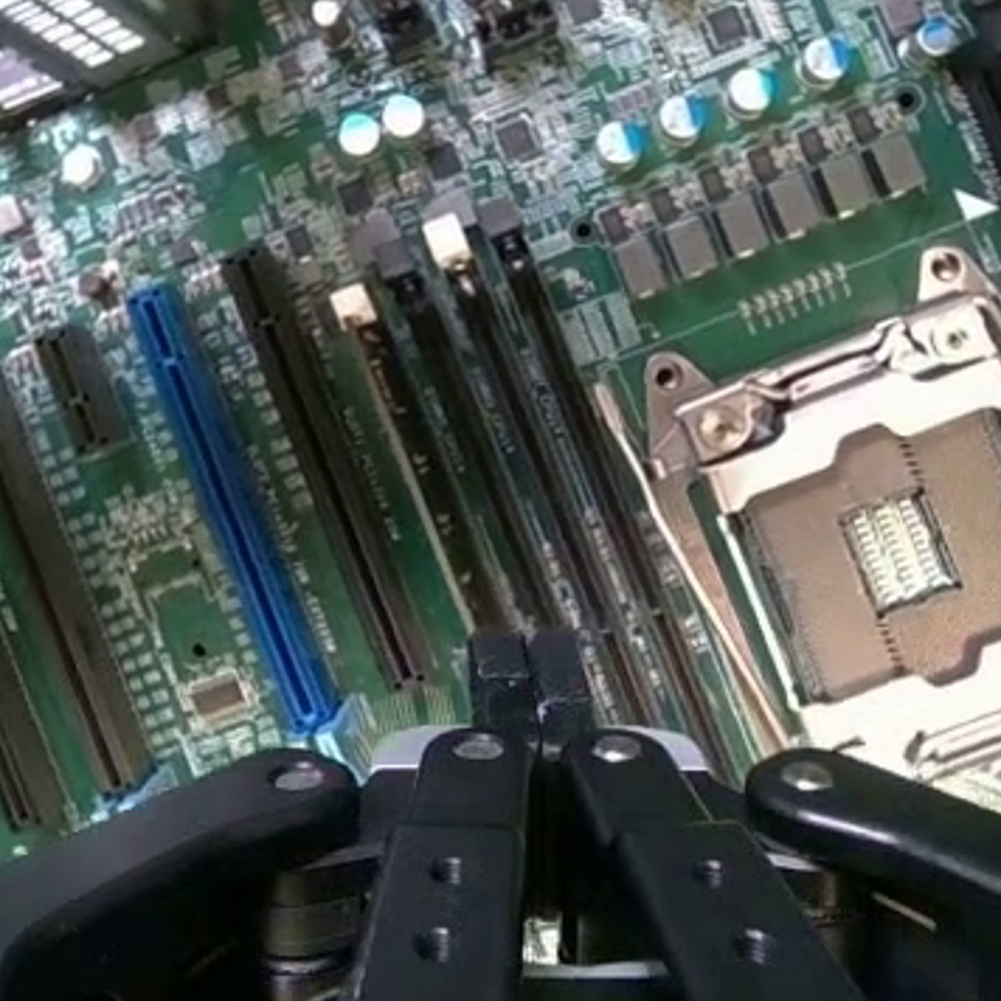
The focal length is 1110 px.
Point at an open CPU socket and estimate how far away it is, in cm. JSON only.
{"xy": [901, 538], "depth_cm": 20.9}
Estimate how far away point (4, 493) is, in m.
0.21
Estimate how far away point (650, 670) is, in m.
0.21
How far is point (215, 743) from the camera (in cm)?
22.2
